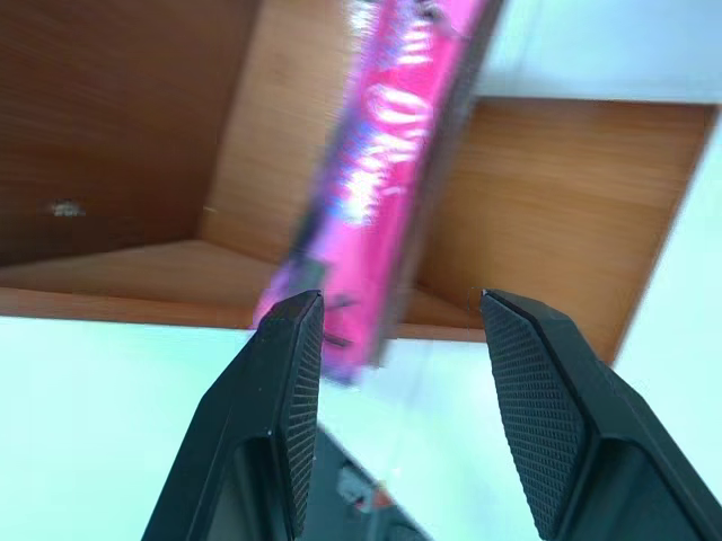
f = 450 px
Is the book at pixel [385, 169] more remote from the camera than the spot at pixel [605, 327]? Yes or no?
no
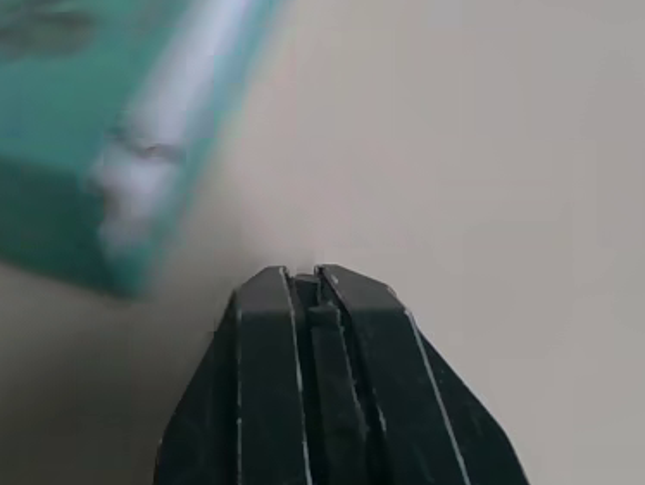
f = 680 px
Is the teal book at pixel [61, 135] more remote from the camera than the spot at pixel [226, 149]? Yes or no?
no
